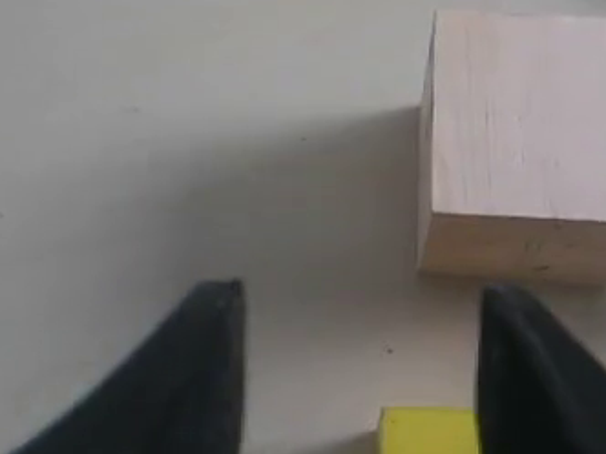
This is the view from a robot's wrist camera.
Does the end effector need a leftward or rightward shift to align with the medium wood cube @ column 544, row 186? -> right
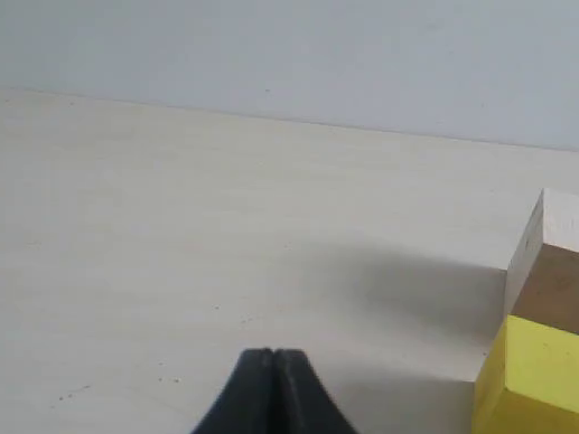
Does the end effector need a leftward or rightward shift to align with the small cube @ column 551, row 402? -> right
